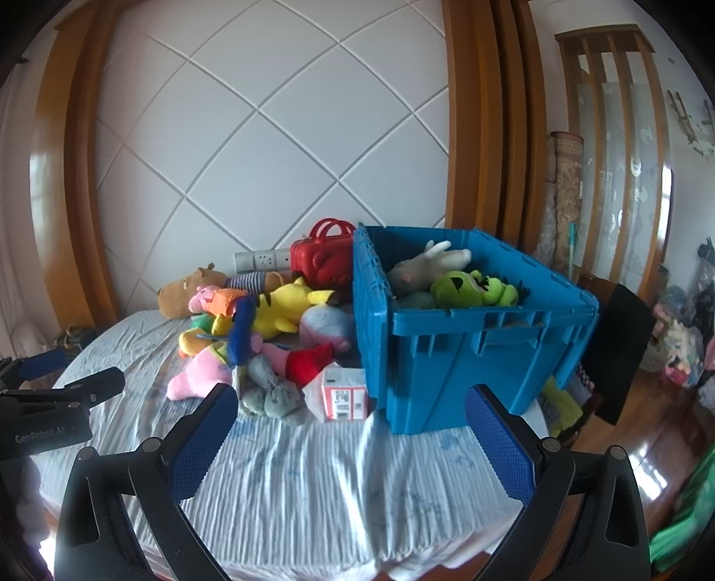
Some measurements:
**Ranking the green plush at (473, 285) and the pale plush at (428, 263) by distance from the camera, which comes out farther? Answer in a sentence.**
My answer is the pale plush.

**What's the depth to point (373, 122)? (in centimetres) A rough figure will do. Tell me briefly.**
87 cm, roughly.

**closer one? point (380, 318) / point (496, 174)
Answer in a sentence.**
Point (380, 318) is closer.

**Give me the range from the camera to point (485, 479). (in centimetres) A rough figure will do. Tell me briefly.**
Somewhere near 38 cm.

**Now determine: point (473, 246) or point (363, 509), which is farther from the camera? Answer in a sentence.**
It's point (473, 246).

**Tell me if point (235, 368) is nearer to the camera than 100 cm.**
yep

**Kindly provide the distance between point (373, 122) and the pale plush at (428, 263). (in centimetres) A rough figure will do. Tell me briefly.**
About 60 cm apart.

